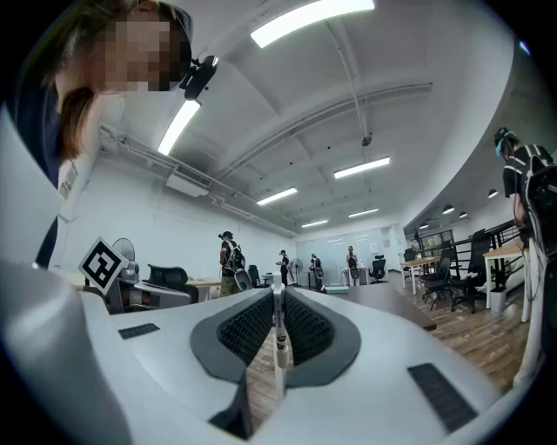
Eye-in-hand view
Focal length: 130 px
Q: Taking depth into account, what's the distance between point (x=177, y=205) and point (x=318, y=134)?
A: roughly 3.77 m
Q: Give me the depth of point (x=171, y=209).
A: roughly 2.71 m
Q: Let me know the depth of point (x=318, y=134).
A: roughly 2.47 m
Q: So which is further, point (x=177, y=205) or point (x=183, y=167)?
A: point (x=177, y=205)
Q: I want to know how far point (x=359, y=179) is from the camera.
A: roughly 3.97 m
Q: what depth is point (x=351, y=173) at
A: roughly 2.46 m
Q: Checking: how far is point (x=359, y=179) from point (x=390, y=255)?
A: roughly 3.54 m
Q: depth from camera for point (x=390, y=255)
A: roughly 4.56 m
